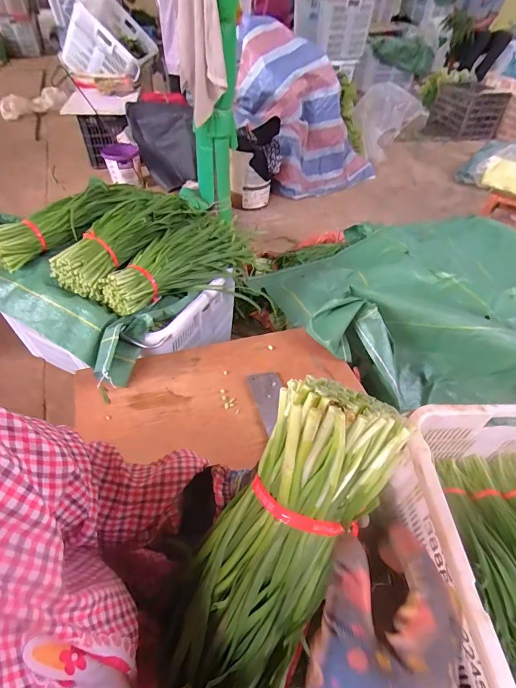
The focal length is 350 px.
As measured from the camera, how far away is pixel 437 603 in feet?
0.57

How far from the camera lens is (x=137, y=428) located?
0.67 metres

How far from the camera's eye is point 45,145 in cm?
227.6

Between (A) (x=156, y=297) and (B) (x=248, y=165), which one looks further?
(B) (x=248, y=165)

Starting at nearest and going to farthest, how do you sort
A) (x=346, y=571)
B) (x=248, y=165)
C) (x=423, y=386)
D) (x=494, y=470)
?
1. (x=346, y=571)
2. (x=494, y=470)
3. (x=423, y=386)
4. (x=248, y=165)

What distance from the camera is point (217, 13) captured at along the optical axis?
1247 millimetres

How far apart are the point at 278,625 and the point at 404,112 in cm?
285.1

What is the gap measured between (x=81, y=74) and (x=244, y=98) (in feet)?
3.07

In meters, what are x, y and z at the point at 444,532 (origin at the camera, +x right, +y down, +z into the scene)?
(0.291, 0.300, 0.512)

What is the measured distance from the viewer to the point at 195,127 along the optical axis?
1.40m

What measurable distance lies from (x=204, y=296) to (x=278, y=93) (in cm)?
151.2

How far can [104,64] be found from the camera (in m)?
2.10

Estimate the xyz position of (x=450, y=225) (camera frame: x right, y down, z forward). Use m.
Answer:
(0.791, -0.453, 1.602)

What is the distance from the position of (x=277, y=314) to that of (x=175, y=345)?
0.49 m

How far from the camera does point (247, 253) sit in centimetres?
99.1

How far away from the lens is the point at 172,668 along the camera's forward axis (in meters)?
0.25

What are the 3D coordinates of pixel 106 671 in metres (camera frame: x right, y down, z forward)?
(-0.120, 0.257, 0.224)

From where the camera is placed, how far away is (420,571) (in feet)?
0.63

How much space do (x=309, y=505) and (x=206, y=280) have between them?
74.8 cm

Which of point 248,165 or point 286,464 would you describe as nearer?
point 286,464

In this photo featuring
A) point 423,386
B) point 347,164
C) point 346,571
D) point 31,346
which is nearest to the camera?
point 346,571

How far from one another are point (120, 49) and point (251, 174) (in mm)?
1003

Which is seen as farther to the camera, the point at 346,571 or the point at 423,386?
the point at 423,386
